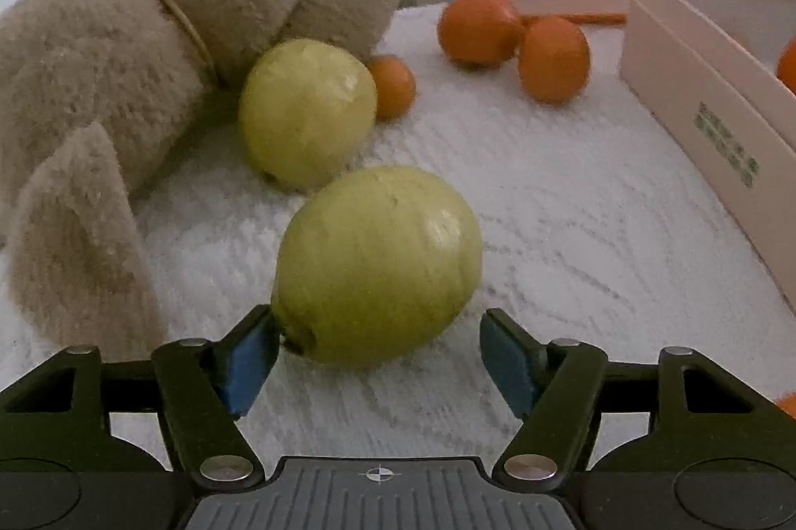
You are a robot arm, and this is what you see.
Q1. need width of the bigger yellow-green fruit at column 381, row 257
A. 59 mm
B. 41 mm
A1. A.

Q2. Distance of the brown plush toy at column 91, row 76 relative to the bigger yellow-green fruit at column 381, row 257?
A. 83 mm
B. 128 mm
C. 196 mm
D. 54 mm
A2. B.

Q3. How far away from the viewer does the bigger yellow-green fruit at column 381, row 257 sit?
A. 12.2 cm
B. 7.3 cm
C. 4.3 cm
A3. A.

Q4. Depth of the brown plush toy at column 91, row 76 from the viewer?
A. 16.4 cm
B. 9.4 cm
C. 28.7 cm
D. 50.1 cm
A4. A.

